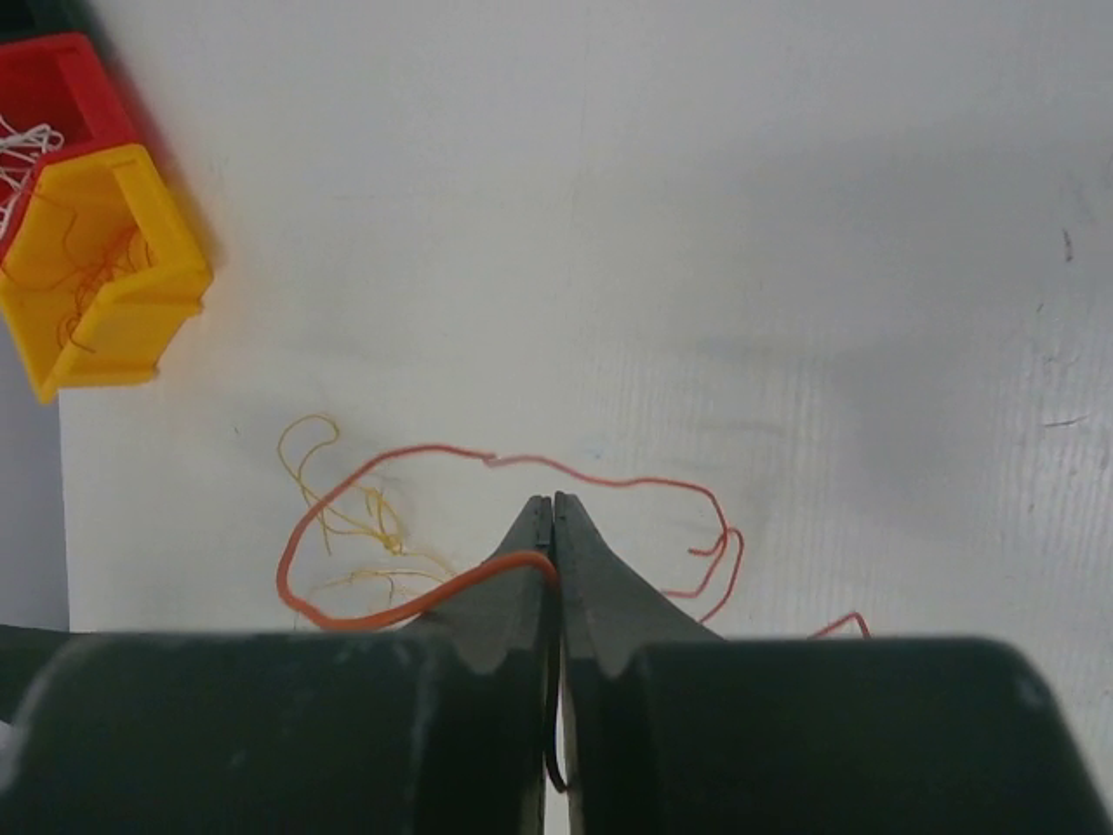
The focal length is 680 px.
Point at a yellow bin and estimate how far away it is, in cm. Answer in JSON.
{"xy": [75, 268], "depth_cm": 56.7}
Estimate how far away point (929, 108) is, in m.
0.28
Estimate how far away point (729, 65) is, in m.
0.31
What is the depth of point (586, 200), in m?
0.36
